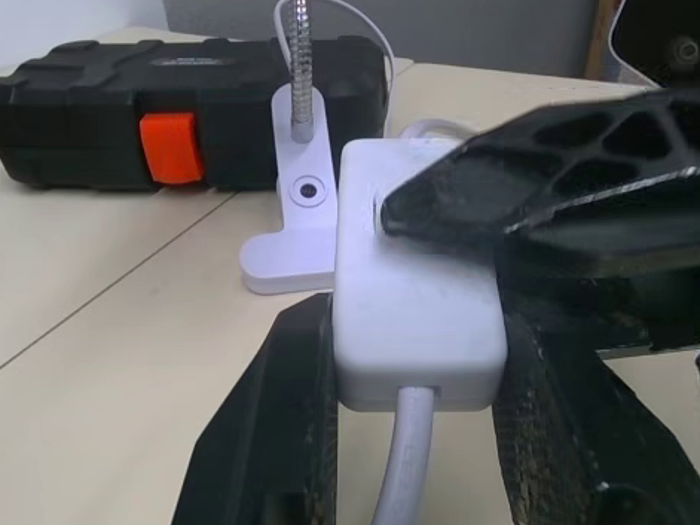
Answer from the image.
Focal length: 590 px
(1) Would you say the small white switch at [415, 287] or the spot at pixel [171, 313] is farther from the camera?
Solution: the spot at pixel [171, 313]
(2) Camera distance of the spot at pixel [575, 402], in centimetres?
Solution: ~6.5 cm
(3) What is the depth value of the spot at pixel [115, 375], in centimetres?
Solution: ~24.2 cm
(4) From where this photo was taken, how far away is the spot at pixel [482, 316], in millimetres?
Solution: ~80 mm
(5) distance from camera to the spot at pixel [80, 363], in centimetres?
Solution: ~24.8 cm
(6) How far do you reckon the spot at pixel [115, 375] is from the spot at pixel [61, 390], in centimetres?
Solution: ~2.1 cm
